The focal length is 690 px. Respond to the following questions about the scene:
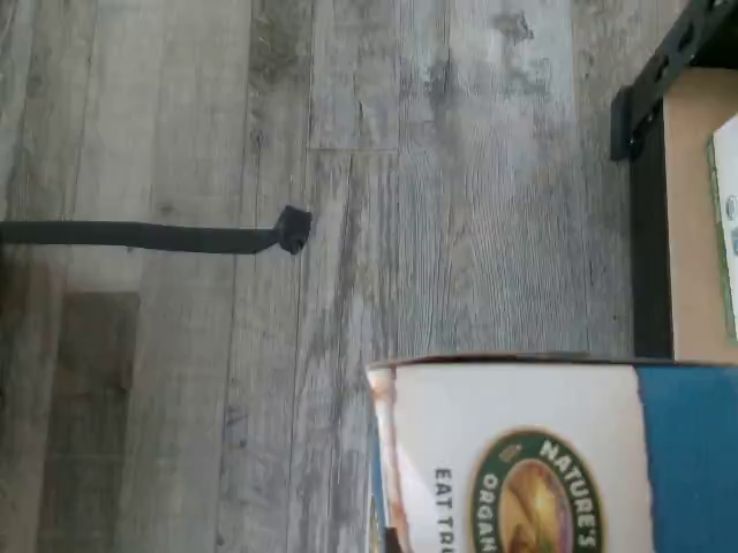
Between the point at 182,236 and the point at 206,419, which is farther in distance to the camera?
the point at 182,236

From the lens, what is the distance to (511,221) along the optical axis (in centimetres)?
50.2

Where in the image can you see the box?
(518,461)

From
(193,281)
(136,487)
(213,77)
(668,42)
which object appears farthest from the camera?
(213,77)

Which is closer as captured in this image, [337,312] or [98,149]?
[337,312]

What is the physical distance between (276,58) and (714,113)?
1.026 feet

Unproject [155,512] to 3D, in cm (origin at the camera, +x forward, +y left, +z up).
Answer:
(46.5, 14.9, -14.8)

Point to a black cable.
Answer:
[149,235]

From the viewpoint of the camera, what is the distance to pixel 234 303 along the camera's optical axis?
496 mm

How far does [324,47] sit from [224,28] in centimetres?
8.1

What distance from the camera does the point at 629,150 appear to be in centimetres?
49.3

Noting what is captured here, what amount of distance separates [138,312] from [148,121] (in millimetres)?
148

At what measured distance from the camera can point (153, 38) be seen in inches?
21.48

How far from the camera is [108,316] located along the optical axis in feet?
1.630

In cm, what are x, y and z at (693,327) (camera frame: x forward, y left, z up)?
(40.3, -18.1, -2.2)

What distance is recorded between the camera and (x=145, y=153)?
1.721 ft

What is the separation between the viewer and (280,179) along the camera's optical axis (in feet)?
1.692

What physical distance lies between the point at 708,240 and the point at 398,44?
269 millimetres

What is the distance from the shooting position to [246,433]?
0.475 meters
